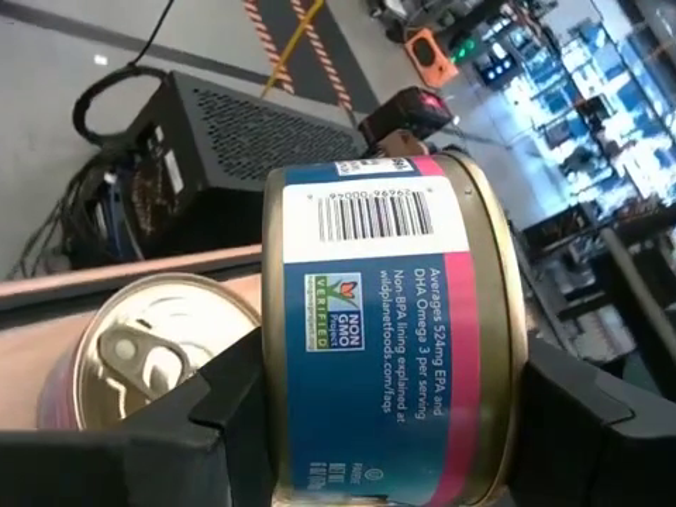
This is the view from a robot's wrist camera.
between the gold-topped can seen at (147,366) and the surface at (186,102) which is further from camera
surface at (186,102)
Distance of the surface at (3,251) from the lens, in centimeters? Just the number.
99
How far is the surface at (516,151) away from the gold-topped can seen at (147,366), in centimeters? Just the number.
486
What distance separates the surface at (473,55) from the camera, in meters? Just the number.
4.56
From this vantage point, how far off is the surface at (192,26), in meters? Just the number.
1.90
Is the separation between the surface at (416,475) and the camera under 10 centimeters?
Yes
